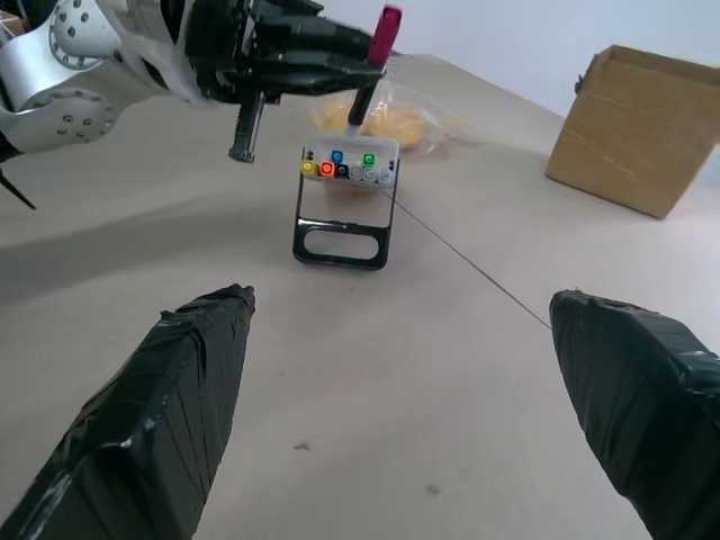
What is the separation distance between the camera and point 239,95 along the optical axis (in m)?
0.245

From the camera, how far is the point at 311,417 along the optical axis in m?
0.229

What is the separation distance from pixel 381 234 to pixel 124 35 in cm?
18.6

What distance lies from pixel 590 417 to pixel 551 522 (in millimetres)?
149

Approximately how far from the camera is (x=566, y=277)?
1.117 ft

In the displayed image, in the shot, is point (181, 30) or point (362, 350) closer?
point (181, 30)

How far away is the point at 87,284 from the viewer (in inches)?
11.43

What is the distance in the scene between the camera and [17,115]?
9.91 inches

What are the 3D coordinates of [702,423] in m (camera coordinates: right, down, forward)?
(0.045, 0.020, 0.057)

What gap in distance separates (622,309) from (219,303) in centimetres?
7.5

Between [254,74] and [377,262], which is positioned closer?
[254,74]

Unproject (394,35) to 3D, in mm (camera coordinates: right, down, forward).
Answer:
(18, -104, 195)

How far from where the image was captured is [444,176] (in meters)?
0.451

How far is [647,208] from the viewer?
420mm

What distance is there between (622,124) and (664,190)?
0.072m

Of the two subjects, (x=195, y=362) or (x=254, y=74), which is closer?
(x=195, y=362)

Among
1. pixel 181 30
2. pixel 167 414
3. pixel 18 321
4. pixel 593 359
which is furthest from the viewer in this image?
pixel 18 321

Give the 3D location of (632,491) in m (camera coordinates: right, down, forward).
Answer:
(0.045, 0.035, 0.070)

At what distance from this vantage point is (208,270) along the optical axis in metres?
0.310

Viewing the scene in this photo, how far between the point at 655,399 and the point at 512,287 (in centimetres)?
26.9

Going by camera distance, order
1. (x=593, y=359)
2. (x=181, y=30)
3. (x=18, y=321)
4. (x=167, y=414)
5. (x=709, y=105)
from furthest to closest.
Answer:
(x=709, y=105) → (x=18, y=321) → (x=181, y=30) → (x=593, y=359) → (x=167, y=414)

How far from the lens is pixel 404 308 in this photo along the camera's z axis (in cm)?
29.8
